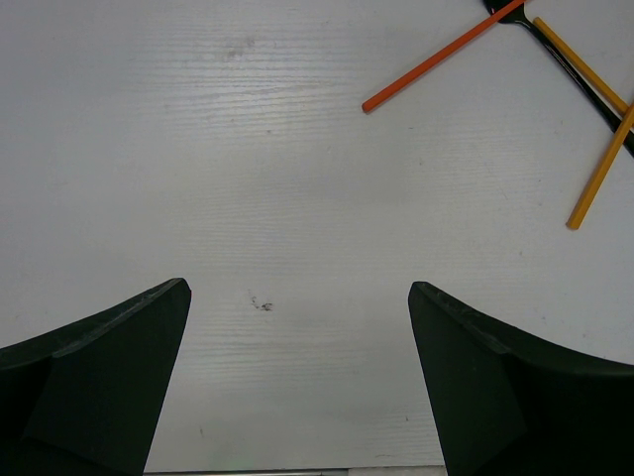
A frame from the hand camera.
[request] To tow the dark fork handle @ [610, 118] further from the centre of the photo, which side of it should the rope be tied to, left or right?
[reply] Right
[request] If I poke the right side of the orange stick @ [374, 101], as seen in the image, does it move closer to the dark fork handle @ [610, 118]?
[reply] No
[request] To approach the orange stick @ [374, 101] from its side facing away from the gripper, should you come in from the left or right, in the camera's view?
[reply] Right
